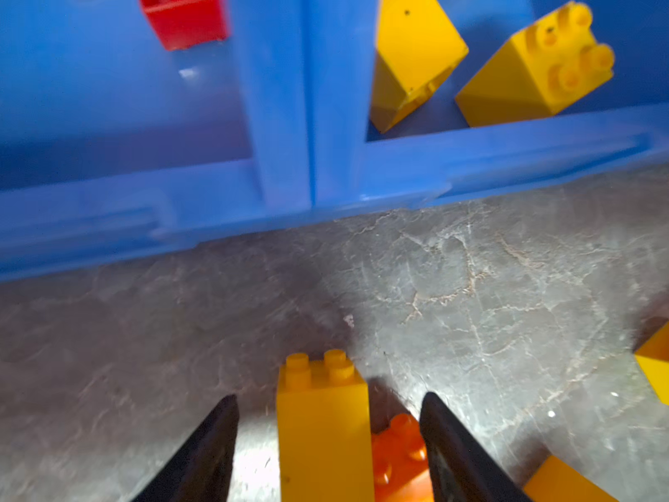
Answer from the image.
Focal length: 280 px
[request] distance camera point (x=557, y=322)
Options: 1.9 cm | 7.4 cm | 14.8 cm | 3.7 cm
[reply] 14.8 cm
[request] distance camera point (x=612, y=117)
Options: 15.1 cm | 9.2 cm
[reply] 9.2 cm
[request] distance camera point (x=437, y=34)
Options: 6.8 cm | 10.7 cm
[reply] 10.7 cm
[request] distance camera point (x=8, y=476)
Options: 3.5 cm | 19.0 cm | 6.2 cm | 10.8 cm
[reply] 10.8 cm
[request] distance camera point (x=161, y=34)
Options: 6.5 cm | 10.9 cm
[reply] 10.9 cm
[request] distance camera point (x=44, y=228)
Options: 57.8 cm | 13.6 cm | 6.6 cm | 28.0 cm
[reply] 6.6 cm
